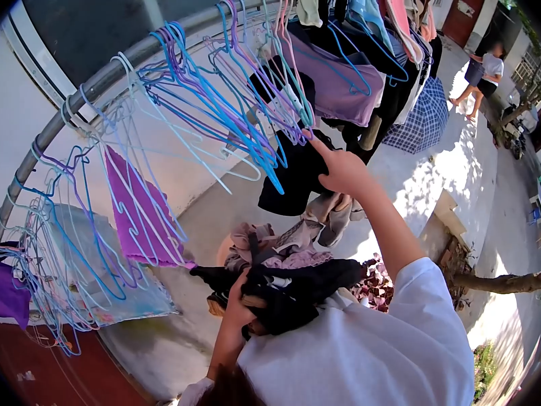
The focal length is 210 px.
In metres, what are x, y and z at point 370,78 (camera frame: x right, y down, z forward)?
(0.238, -0.290, 0.383)

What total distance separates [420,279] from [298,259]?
0.268m

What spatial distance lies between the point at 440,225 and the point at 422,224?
0.725 m

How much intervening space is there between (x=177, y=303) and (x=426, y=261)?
1427 mm

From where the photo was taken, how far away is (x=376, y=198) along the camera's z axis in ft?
1.030

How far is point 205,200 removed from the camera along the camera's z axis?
1427mm

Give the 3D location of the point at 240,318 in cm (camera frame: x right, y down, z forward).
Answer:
(-5.2, 20.7, 32.9)

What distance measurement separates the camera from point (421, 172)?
4.688ft

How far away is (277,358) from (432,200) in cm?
176.7

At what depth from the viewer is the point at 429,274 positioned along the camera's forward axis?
267 millimetres

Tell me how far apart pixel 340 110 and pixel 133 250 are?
0.603m

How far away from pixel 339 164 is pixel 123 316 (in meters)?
0.560

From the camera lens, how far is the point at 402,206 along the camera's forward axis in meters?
1.372

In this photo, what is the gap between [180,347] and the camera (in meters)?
1.049

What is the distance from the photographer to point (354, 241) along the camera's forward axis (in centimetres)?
131.0

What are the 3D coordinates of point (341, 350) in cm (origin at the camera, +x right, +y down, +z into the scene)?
(9.4, 19.4, 21.1)

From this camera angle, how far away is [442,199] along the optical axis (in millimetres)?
1589

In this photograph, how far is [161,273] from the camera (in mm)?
1283
